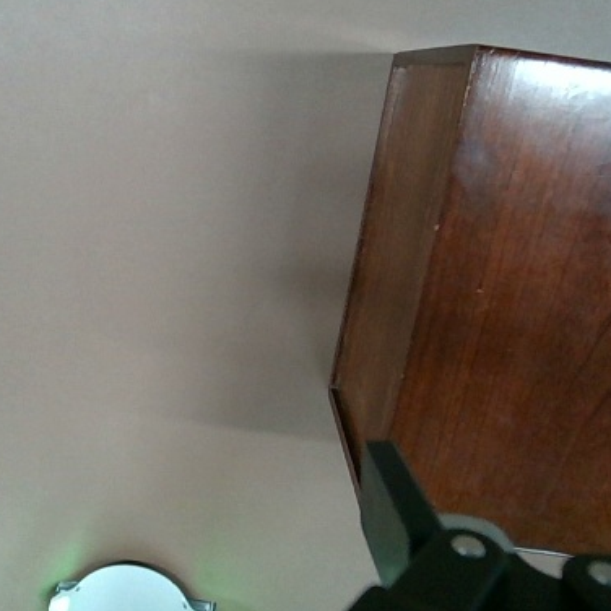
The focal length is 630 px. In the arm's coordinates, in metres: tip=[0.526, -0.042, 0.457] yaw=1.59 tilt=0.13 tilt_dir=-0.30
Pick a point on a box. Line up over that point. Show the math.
Box: pixel (569, 329)
Spot straight below the gripper: (225, 199)
Offset right in the image ≈ 0.233 m
Offset up in the image ≈ -0.058 m
Image right, in the arm's axes = (cos(yaw), sin(yaw)) = (cos(1.59), sin(1.59)) = (-0.019, 1.000)
Image up, in the arm's axes = (-sin(yaw), cos(yaw)) = (-1.000, -0.019)
Move = offset right * image right + offset up * image up = 0.233 * (-0.019, 1.000) + (-0.058) * (-1.000, -0.019) = (0.054, 0.234) m
New position = tip + move = (0.526, -0.042) + (0.054, 0.234) = (0.580, 0.192) m
Distance to move = sqrt(0.054^2 + 0.234^2) = 0.240 m
Already lined up (within 0.02 m)? 0.240 >= 0.02, so no
